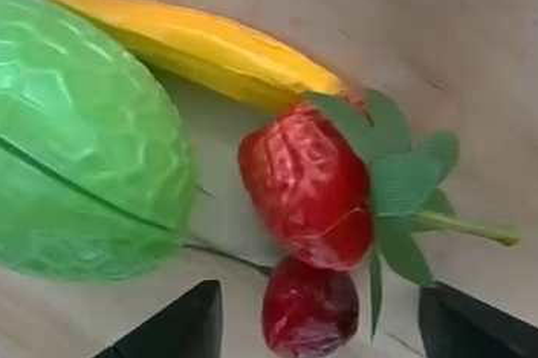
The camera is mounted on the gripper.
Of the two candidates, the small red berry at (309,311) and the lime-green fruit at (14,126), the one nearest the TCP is the small red berry.
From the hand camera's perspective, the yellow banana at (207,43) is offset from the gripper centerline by fifty-three millimetres up.
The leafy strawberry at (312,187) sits thirty-seven millimetres from the gripper's fingertips.
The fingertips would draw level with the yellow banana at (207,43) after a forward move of eight millimetres.
